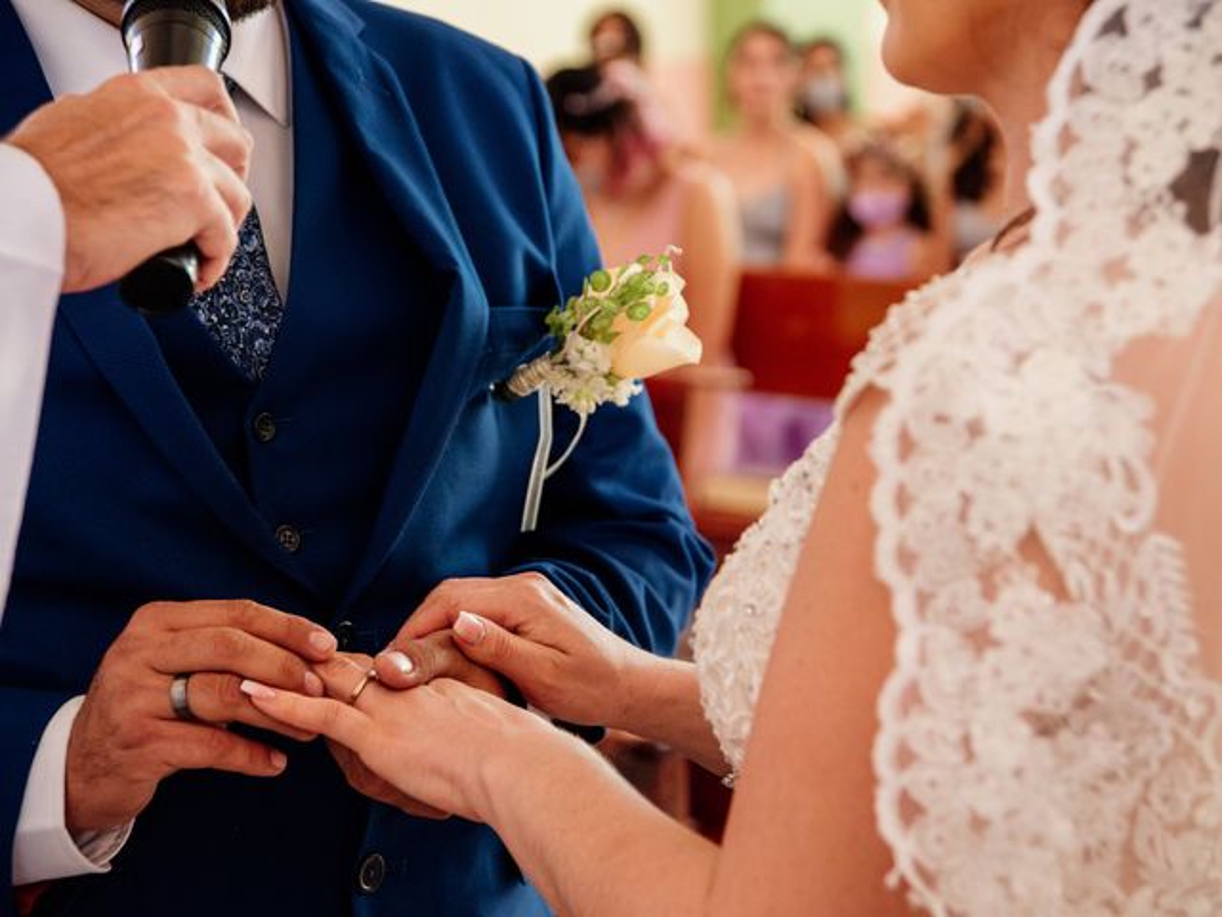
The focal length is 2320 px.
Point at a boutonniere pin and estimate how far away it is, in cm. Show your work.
Pixel: (604, 354)
Edges: (522, 530), (678, 251)
Size in the image = sqrt((678 - 522)^2 + (530 - 251)^2) = 320 px
Physical size: about 20.6 cm
Depth = focal length * physical size / size in the image = 2320 * 20.6 / 320 = 149.3 cm
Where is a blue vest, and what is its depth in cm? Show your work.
Pixel: (323, 356)
Edges: (294, 29), (323, 597)
Size in the image = sqrt((323 - 294)^2 + (597 - 29)^2) = 569 px
Physical size: about 34.8 cm
Depth = focal length * physical size / size in the image = 2320 * 34.8 / 569 = 141.9 cm
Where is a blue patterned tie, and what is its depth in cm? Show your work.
Pixel: (245, 298)
Edges: (226, 77), (252, 379)
Size in the image = sqrt((252 - 226)^2 + (379 - 77)^2) = 303 px
Physical size: about 18.2 cm
Depth = focal length * physical size / size in the image = 2320 * 18.2 / 303 = 139.4 cm
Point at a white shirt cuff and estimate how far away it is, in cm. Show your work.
Pixel: (50, 816)
Edges: (60, 707), (62, 877)
Size in the image = sqrt((62 - 60)^2 + (877 - 707)^2) = 170 px
Physical size: about 9.7 cm
Depth = focal length * physical size / size in the image = 2320 * 9.7 / 170 = 132.4 cm
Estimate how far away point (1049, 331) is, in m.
1.127
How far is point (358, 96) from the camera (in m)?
1.469
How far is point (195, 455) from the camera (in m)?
1.332
